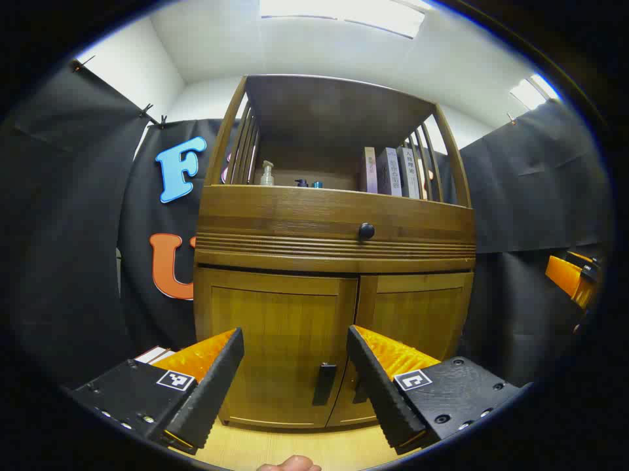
Please tell me the depth of point (237, 207) as seen from the camera. (Unit: m) Leave out the unit.

0.298

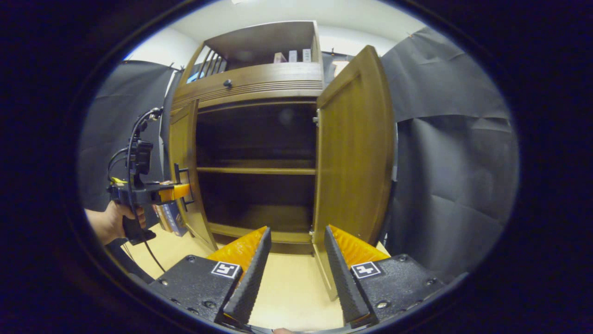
Please tell me the depth of point (354, 134) as seen from the camera. (Unit: m) Leave out the unit.

0.171

